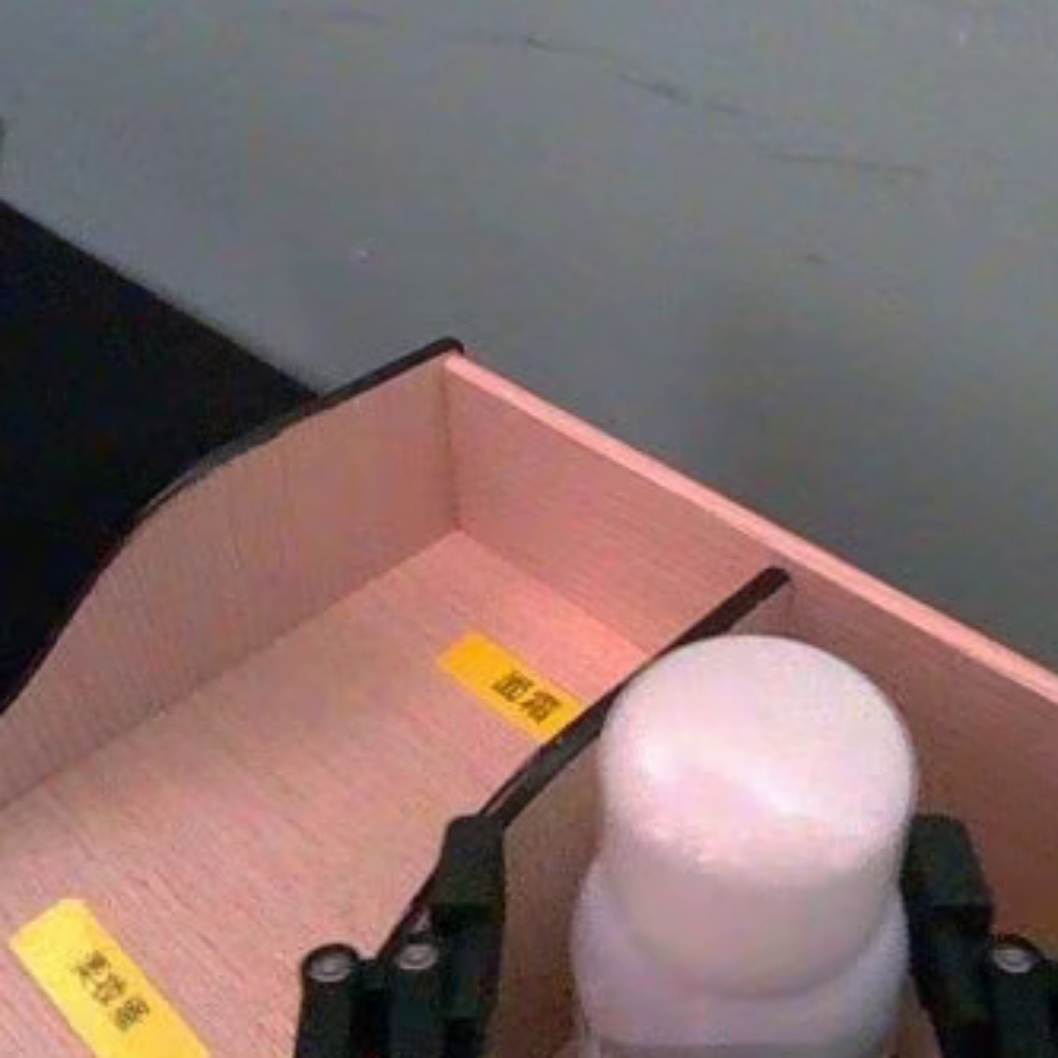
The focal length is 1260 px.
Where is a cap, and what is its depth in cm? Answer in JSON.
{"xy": [751, 802], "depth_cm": 13.2}
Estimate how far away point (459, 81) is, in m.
0.40
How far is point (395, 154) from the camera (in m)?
0.44
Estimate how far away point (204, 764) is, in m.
0.27
